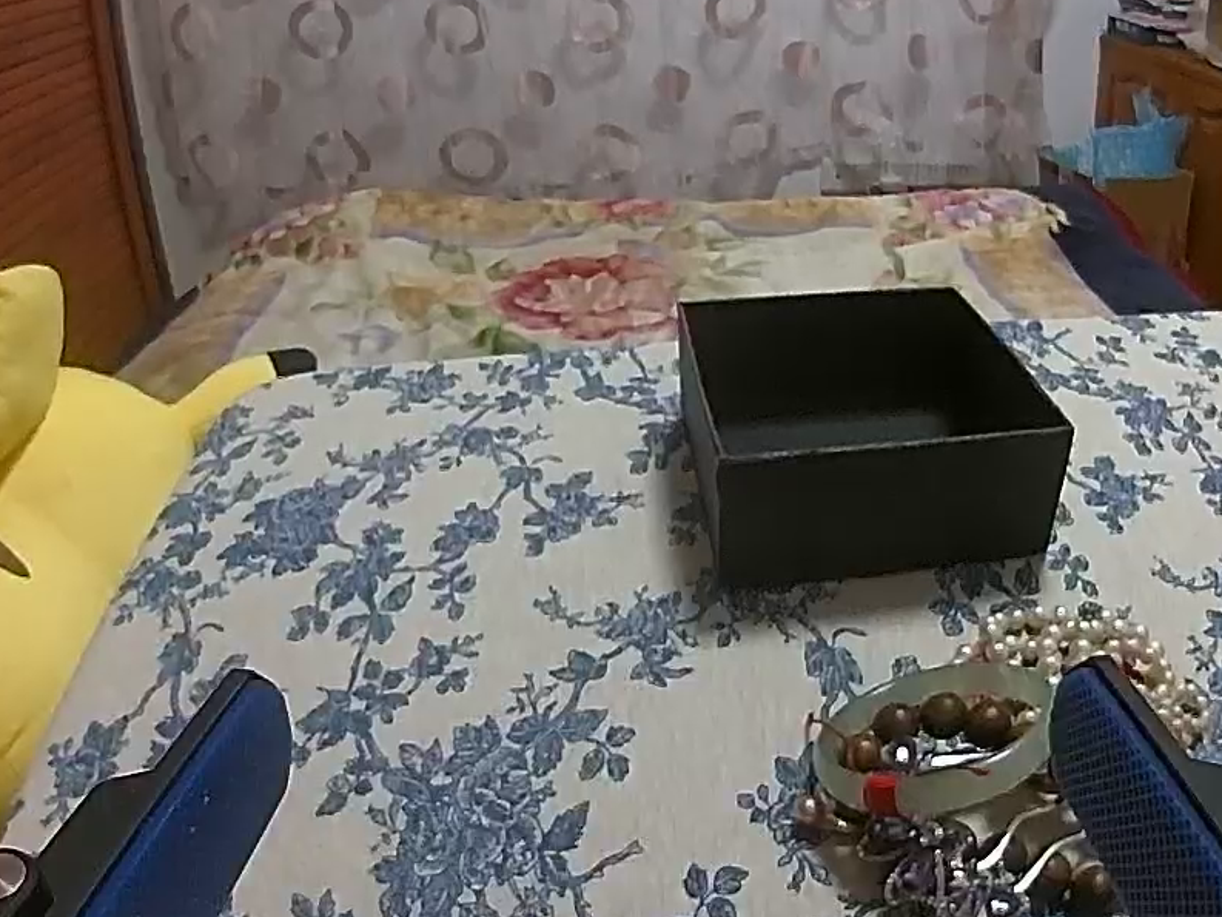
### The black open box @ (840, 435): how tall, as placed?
It stands 2.2 inches high.

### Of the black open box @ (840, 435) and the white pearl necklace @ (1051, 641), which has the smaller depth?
It's the white pearl necklace.

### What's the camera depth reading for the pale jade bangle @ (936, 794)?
That's 8.5 inches.

